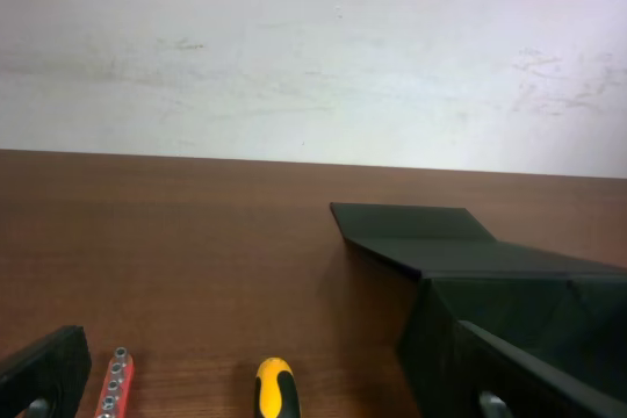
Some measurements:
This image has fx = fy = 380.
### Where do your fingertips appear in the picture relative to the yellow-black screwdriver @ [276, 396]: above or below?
Above

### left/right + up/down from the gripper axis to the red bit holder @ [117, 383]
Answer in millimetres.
101 millimetres left; 141 millimetres down

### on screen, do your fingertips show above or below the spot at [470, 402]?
Above

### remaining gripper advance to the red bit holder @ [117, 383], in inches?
About 4.0 inches

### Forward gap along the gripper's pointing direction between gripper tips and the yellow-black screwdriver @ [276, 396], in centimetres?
About 8.9 centimetres

